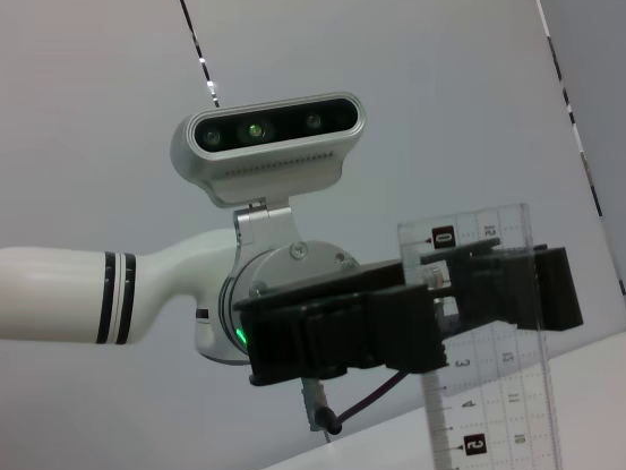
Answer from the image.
- Estimate how far from the lens the spot at [394, 83] is.
- About 811 mm
- the depth at the spot at [251, 83]?
- About 790 mm
- What's the depth to the spot at [512, 110]?
- About 829 mm
- What's the spatial distance between the spot at [609, 347] and the spot at [143, 195]?
- About 573 mm
- distance from the spot at [123, 373] to the spot at [512, 110]?
- About 550 mm
- How distant is the spot at [394, 83] from the spot at [251, 83]?
- About 168 mm
